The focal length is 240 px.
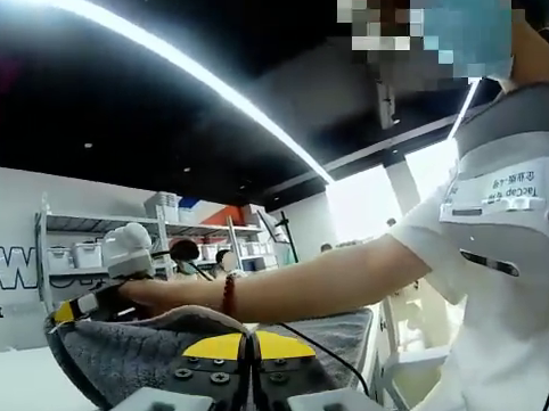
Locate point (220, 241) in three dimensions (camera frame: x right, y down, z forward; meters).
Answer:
(-0.991, 0.666, 4.322)

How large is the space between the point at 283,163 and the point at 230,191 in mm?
1220

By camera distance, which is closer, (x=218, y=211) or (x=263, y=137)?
(x=263, y=137)

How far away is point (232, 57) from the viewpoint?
2177 mm

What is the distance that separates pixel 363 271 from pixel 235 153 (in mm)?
3728

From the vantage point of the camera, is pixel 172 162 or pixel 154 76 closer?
pixel 154 76

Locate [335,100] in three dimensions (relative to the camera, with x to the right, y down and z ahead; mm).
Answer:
(944, -1581, 3326)

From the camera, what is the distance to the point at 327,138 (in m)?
4.299

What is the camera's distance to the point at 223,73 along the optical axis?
2.360 metres

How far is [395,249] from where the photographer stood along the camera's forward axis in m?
0.239

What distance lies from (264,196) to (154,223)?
131.39 inches

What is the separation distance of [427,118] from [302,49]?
3.729 m

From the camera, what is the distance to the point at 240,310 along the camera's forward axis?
253mm

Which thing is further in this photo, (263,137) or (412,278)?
(263,137)

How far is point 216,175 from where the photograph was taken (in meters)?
4.158

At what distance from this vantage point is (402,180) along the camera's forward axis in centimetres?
554.7

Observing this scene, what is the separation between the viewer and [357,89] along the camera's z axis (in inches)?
124.38

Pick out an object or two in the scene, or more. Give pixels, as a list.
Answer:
- grey towel (138,351)
- white shirt (516,295)
